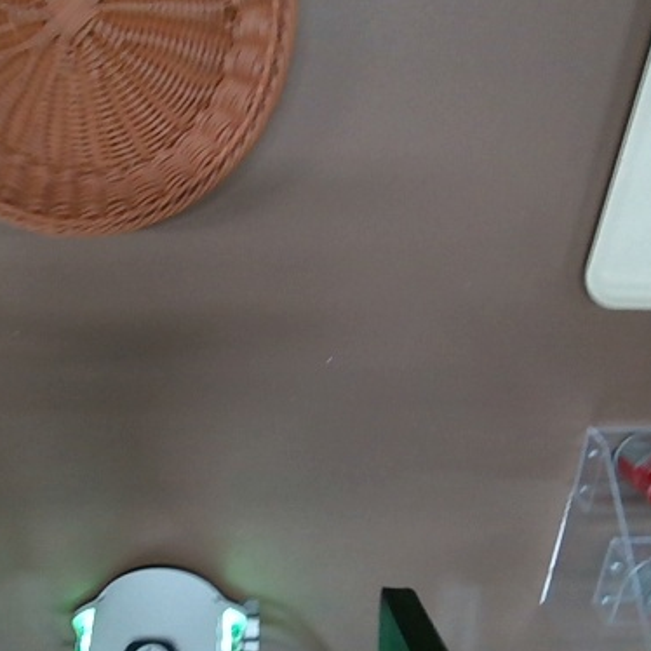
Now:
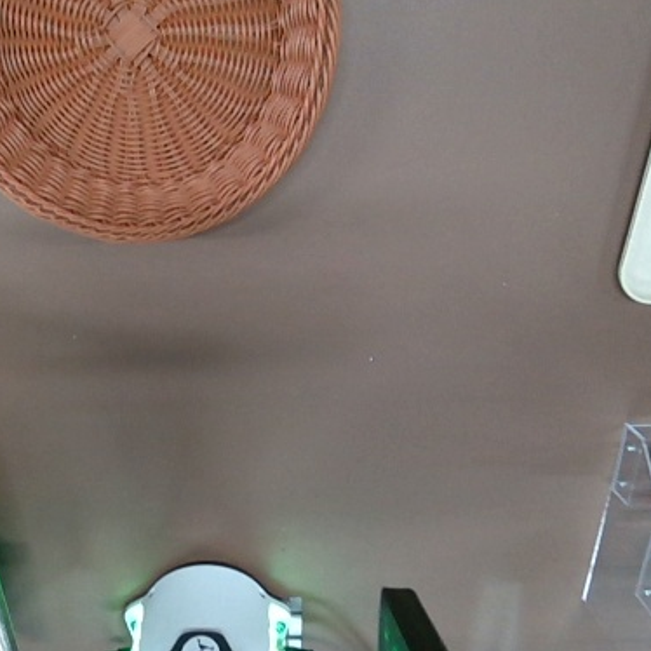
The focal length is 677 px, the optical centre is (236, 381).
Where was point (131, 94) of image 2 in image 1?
[72, 75]
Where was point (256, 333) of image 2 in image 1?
[209, 331]
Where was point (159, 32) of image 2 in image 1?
[101, 7]
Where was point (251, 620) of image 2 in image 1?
[204, 626]
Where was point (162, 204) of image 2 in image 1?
[106, 195]
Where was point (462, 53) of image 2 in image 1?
[427, 39]
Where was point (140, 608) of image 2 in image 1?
[90, 612]
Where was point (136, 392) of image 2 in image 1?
[83, 391]
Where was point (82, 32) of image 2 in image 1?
[17, 4]
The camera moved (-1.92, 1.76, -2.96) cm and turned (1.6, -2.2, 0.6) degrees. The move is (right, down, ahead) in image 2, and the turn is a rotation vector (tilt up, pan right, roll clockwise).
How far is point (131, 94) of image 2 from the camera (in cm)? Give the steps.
Match in image 1: (72, 75)
Lens distortion: small
Corrected for the turn = (72, 75) rotated by (-1.6, 2.2, -0.6) degrees = (98, 102)
Disparity in x = 98 - 131 = -33 px
Pixels from centre = 98 - 236 = -138 px
Depth = (focal length * move right - pixels from centre * move ahead) / disparity = (677 * (-1.92) - (-138) * (-2.96)) / (-33) = (-1299.84 - 408.48) / (-33) = -1708.32 / (-33) = 51.8 cm
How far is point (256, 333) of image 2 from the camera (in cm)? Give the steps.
Match in image 1: (209, 331)
Lens distortion: small
Corrected for the turn = (209, 331) rotated by (-1.6, 2.2, -0.6) degrees = (235, 350)
Disparity in x = 235 - 256 = -21 px
Pixels from centre = 235 - 236 = -1 px
Depth = (focal length * move right - pixels from centre * move ahead) / disparity = (677 * (-1.92) - (-1) * (-2.96)) / (-21) = (-1299.84 - 2.96) / (-21) = -1302.8 / (-21) = 62.0 cm
